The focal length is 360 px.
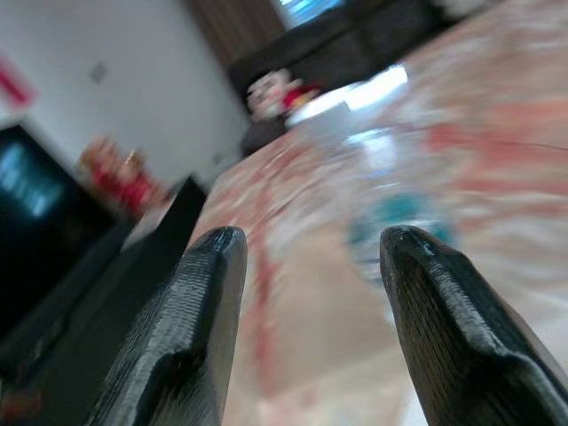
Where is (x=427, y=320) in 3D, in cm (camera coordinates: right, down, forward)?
(2.8, 2.1, 7.1)

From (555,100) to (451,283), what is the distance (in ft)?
1.158

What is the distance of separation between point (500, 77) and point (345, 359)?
1.264 feet

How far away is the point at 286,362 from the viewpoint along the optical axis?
0.828 feet

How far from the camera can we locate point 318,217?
1.298 ft

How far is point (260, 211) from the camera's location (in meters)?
0.511

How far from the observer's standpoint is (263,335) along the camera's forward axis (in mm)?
290

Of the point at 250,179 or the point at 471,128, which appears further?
the point at 250,179

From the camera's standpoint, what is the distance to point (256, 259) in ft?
1.311

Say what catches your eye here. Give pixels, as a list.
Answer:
- bottle (390, 208)

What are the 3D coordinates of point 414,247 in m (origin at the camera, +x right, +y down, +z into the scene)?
(0.028, 0.007, 0.081)

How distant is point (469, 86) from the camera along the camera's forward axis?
453 millimetres

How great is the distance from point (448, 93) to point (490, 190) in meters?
0.248

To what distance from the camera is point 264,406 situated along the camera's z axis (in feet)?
0.762

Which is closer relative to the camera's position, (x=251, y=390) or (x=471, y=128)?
(x=251, y=390)

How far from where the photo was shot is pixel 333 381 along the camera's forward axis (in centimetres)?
21.9

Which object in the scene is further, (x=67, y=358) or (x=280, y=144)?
(x=67, y=358)

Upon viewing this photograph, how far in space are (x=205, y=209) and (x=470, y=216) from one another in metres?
0.501
